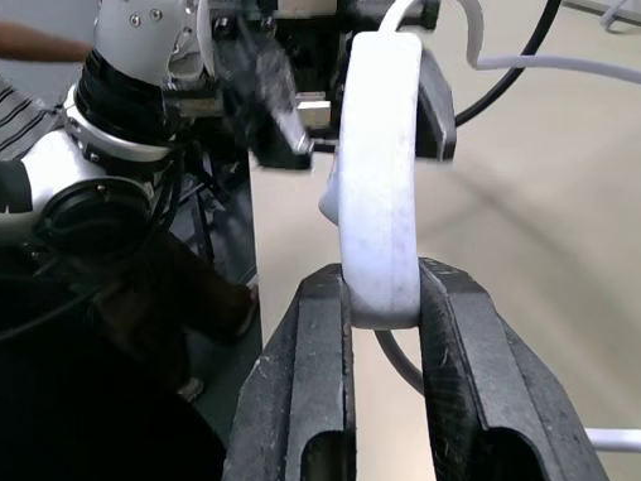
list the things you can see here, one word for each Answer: gripper, robot, cable, table, person
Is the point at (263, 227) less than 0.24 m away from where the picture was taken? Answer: No
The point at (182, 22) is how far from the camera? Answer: 0.240 m
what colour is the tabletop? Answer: the tabletop is beige.
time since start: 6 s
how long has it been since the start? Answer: it's been 6 seconds since the start.
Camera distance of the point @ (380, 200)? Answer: 0.089 m
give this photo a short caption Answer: gripper holding a white object
